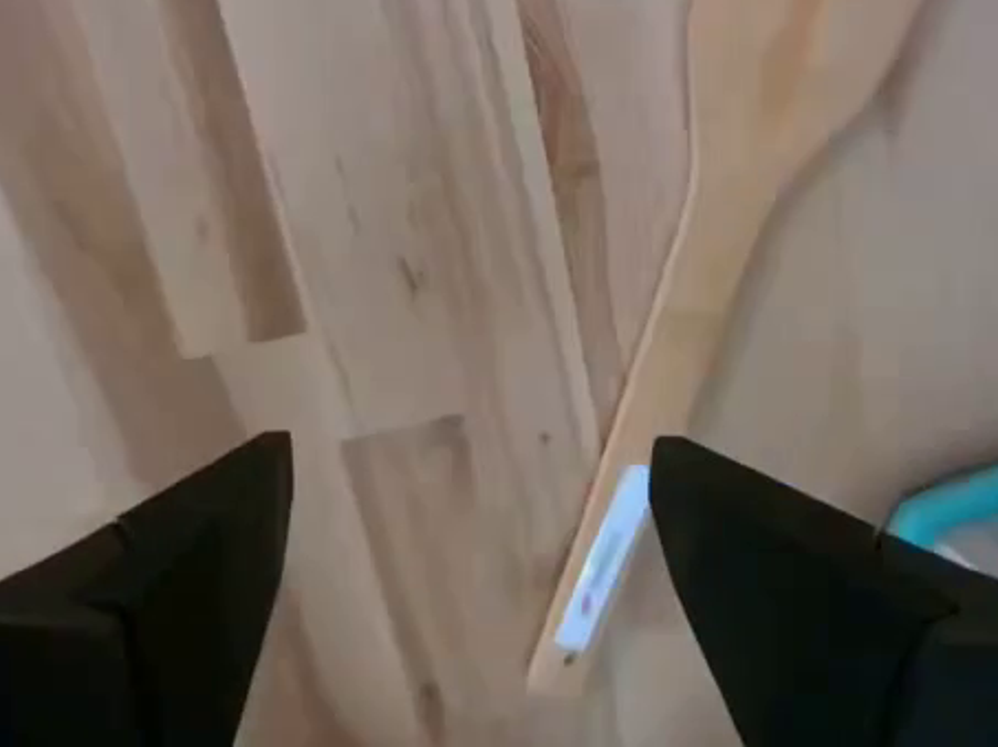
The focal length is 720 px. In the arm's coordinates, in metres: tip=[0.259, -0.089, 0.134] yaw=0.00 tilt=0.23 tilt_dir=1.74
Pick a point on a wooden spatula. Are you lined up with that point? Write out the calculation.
Wooden spatula: at (798, 16)
Going straight down, the gripper lands at: (457, 364)
Gap right in the picture ≈ 0.100 m
Gap up in the picture ≈ 0.106 m
Picture right, in the arm's axes = (cos(yaw), sin(yaw)) = (cos(0.00), sin(0.00)) = (1.000, 0.000)
Picture up, in the arm's axes = (-sin(yaw), cos(yaw)) = (0.000, 1.000)
Move = gap right × picture right + gap up × picture up = 0.100 × (1.000, 0.000) + 0.106 × (0.000, 1.000) = (0.100, 0.106) m
Target = tip + move = (0.259, -0.089) + (0.100, 0.106) = (0.359, 0.017) m
Length of the move = √(0.100² + 0.106²) = 0.146 m
Lined up (within 0.02 m)? 0.146 ≥ 0.02, so no
